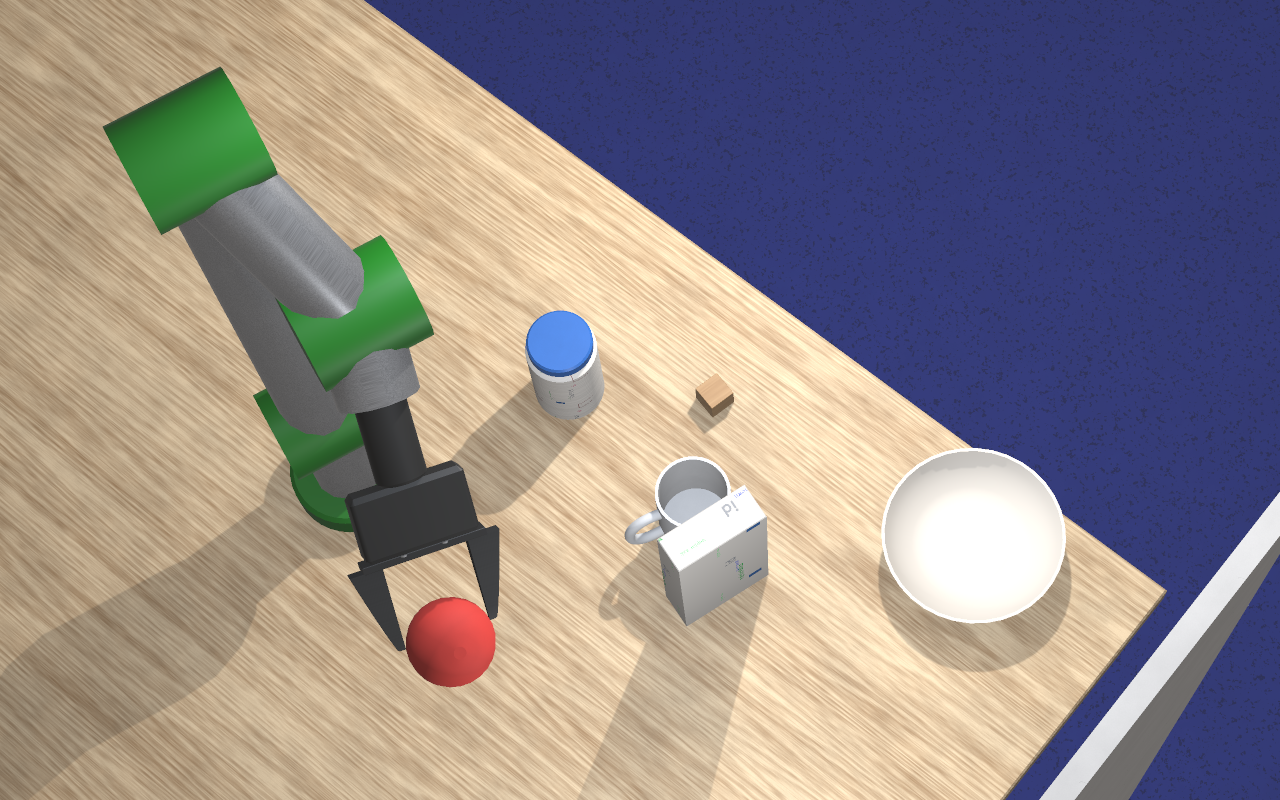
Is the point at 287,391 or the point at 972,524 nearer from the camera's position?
the point at 287,391

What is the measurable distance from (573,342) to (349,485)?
251 mm

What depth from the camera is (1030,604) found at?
236.6cm

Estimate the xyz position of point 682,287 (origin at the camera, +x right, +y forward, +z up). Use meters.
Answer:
(0.042, 2.535, 0.111)

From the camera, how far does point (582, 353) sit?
2378 mm

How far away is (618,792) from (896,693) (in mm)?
273

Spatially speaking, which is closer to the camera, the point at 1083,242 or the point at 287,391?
the point at 287,391

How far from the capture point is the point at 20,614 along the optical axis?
8.053 ft

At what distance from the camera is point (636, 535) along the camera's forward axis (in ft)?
7.90

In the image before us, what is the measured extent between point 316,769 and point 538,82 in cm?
137.0

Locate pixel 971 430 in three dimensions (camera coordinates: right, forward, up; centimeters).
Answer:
(42.6, 329.6, -3.9)

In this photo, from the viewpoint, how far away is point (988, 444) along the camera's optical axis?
3.29 metres

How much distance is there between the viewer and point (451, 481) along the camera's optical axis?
2.00 metres

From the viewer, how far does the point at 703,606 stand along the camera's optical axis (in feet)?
7.83

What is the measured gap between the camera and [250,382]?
2525 millimetres

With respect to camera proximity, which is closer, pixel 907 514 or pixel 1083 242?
pixel 907 514

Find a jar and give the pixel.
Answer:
[564,365]

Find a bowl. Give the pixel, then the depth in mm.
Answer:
(973, 535), 2426 mm

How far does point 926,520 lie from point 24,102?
102.2cm
